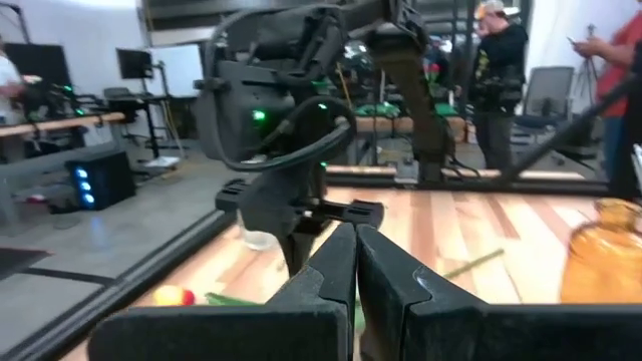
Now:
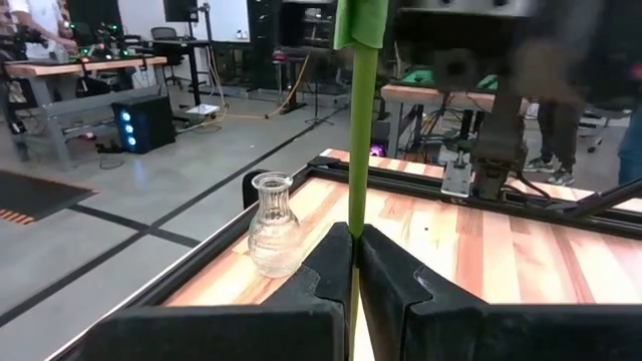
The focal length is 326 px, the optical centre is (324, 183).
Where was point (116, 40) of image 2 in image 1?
[70, 100]
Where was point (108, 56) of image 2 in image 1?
[61, 116]
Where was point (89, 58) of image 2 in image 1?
[41, 119]
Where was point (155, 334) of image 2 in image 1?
on the gripper
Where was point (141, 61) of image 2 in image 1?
[97, 118]
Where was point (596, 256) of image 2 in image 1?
[519, 209]
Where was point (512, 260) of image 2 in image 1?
[455, 219]
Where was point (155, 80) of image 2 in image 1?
[112, 136]
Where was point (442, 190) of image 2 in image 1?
[396, 178]
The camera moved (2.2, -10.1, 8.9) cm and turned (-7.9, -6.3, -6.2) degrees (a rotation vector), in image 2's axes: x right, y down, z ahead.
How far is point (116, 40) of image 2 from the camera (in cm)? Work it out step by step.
Same point in image 1: (70, 100)
Lens distortion: small
Corrected for the turn = (70, 100) rotated by (7.9, 6.3, 6.2) degrees = (125, 33)
Disparity in x = 125 - 116 = 9 px, too small to triangulate
Depth: about 335.4 cm
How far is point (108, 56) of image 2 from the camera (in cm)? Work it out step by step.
Same point in image 1: (61, 116)
Lens distortion: small
Corrected for the turn = (61, 116) rotated by (7.9, 6.3, 6.2) degrees = (117, 49)
Disparity in x = 117 - 108 = 9 px, too small to triangulate
Depth: about 316.3 cm
